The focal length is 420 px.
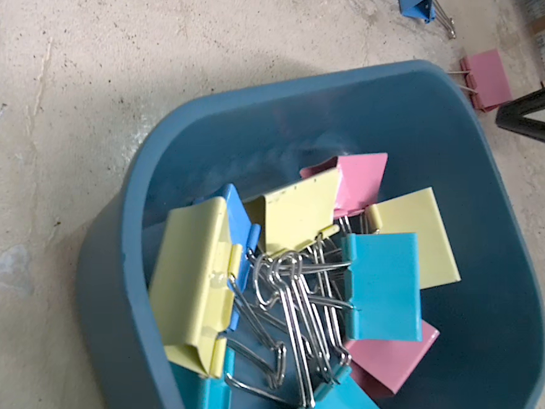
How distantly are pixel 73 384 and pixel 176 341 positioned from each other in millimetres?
41

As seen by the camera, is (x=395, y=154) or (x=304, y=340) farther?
(x=395, y=154)

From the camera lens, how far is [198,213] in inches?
5.80

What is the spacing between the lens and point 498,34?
1.877ft

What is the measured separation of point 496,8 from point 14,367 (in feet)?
2.08

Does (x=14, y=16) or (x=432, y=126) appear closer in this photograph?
(x=14, y=16)

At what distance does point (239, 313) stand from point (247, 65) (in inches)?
5.07

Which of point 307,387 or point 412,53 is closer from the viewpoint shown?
point 307,387

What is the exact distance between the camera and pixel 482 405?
0.693 feet

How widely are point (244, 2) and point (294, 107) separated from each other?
11.7 centimetres

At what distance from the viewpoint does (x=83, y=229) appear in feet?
0.48

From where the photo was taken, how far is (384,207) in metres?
0.25

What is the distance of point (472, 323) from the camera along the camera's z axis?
0.838 feet

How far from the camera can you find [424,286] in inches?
9.70

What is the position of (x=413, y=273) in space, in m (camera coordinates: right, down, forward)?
(0.066, 0.033, 0.228)

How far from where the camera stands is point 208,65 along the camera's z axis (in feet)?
0.72

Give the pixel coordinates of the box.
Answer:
(111, 296)

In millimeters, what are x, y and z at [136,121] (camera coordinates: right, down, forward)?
(-59, -34, 177)
